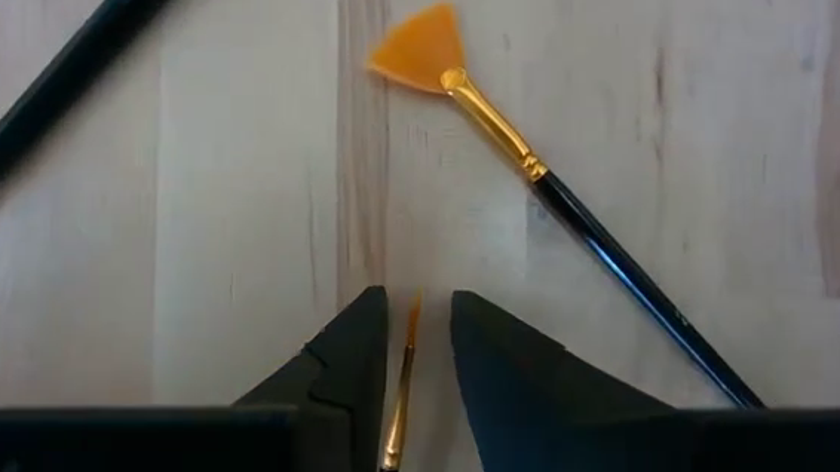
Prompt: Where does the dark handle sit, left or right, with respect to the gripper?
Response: left

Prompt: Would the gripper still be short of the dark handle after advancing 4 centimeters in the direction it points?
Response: nope

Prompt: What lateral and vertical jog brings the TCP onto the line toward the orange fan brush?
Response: left by 0.0 centimeters; up by 5.5 centimeters

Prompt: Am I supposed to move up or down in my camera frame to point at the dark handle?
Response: up

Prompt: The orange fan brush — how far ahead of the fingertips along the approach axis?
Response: roughly 1.7 centimeters

